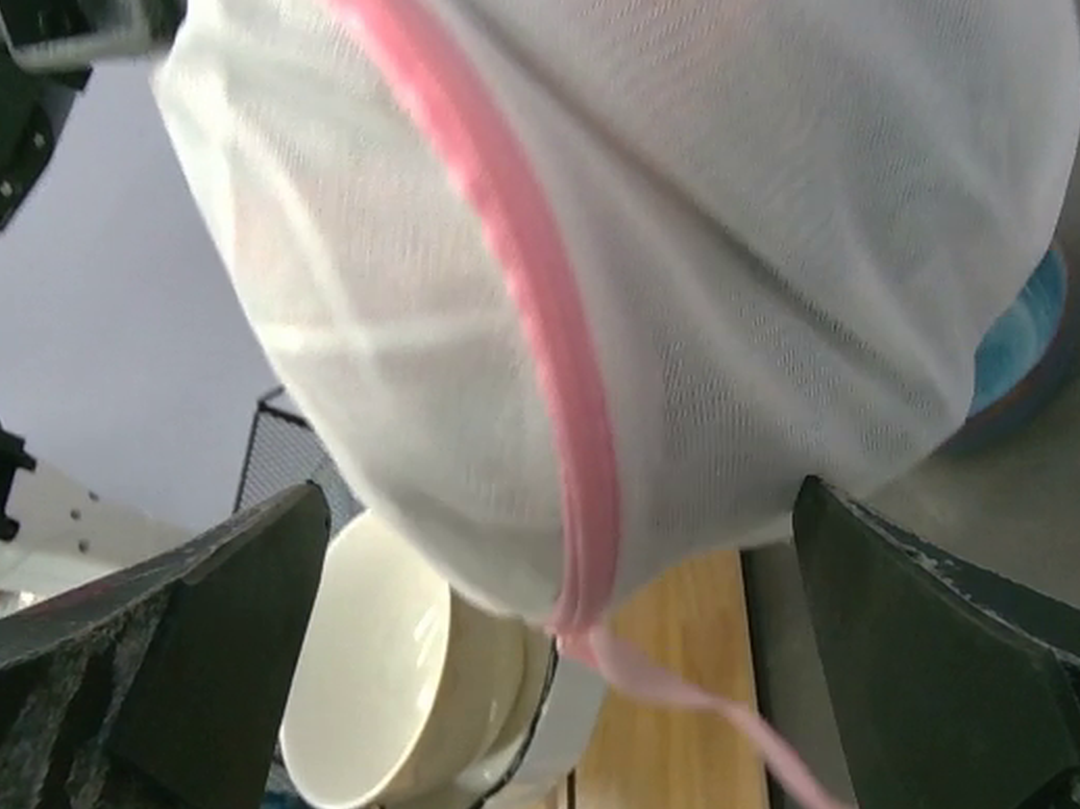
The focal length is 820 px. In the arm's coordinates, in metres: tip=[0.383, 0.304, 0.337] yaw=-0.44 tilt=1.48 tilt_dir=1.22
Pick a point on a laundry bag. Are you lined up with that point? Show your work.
Laundry bag: at (630, 205)
Where the gripper would land if it went straight down: (561, 501)
Error right in the picture ≈ 0.043 m
Error up in the picture ≈ 0.020 m
Picture right, in the arm's axes = (cos(yaw), sin(yaw)) = (cos(-0.44), sin(-0.44)) = (0.905, -0.426)
Picture up, in the arm's axes = (-sin(yaw), cos(yaw)) = (0.426, 0.905)
Move = error right × picture right + error up × picture up = 0.043 × (0.905, -0.426) + 0.020 × (0.426, 0.905) = (0.047, 0.000) m
Target = tip + move = (0.383, 0.304) + (0.047, 0.000) = (0.430, 0.304) m
Length of the move = √(0.047² + 0.000²) = 0.047 m
Lined up (within 0.02 m)? 0.047 ≥ 0.02, so no
